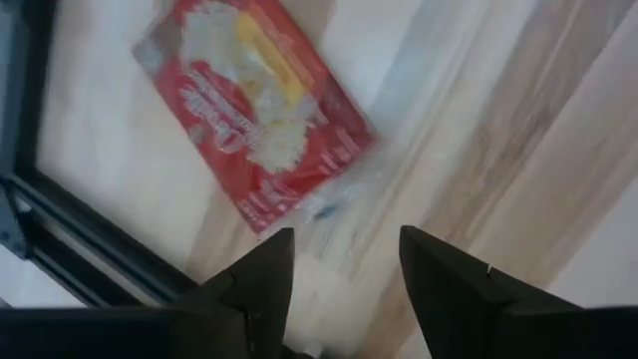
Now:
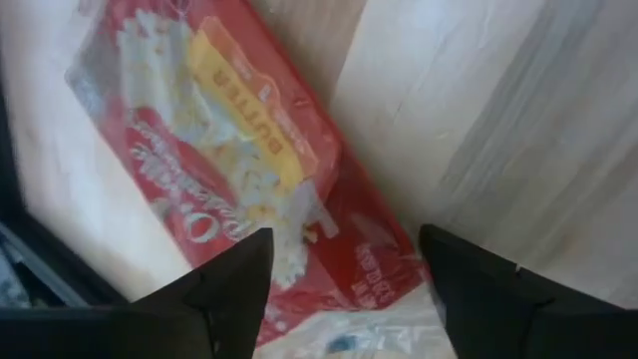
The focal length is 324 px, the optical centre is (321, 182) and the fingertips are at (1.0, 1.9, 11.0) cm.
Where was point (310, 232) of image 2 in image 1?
[310, 122]
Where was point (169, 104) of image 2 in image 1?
[218, 57]
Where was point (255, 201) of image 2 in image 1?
[270, 118]
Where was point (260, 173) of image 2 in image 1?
[276, 98]
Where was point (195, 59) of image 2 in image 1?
[241, 28]
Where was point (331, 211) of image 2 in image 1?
[322, 109]
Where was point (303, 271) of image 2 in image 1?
[304, 153]
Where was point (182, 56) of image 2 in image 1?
[233, 26]
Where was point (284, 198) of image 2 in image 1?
[291, 110]
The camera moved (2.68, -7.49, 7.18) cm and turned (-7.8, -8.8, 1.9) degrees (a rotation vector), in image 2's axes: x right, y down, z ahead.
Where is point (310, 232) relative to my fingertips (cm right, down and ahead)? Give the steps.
Match in image 1: (310, 122)
Lens distortion: small
Without the rotation = (310, 122) rotated by (7.8, 8.8, -1.9) degrees = (358, 74)
Disparity in y = 74 - 232 = -158 px
Pixels from centre = 74 - 182 = -108 px
Depth = (focal length * move down - pixels from centre * move ahead) / disparity = (324 * (-7.49) - (-108) * 7.18) / (-158) = (-2426.76 - (-775.44)) / (-158) = -1651.32 / (-158) = 10.5 cm
Right of the camera = (x - centre x) * depth / focal length = (310 - 321) * 10.5 / 324 = -0.4 cm
Down from the camera = (y - centre y) * depth / focal length = (232 - 182) * 10.5 / 324 = 1.6 cm
Offset = (right, down, depth) - fingertips = (-0.4, 1.6, 10.5) - (1.0, 1.9, 11.0) = (-1.4, -0.3, -0.5) cm
Would the fingertips close on that exact spot? yes
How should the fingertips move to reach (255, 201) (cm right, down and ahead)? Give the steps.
Match in image 1: (270, 118)
Lens distortion: small
Without the rotation = (270, 118) rotated by (7.8, 8.8, -1.9) degrees = (316, 73)
Disparity in y = 73 - 201 = -128 px
Pixels from centre = 73 - 182 = -109 px
Depth = (focal length * move down - pixels from centre * move ahead) / disparity = (324 * (-7.49) - (-109) * 7.18) / (-128) = (-2426.76 - (-782.62)) / (-128) = -1644.14 / (-128) = 12.8 cm
Right of the camera = (x - centre x) * depth / focal length = (255 - 321) * 12.8 / 324 = -2.6 cm
Down from the camera = (y - centre y) * depth / focal length = (201 - 182) * 12.8 / 324 = 0.8 cm
Offset = (right, down, depth) - fingertips = (-2.6, 0.8, 12.8) - (1.0, 1.9, 11.0) = (-3.6, -1.1, 1.8) cm
Would the fingertips close on that exact spot? no
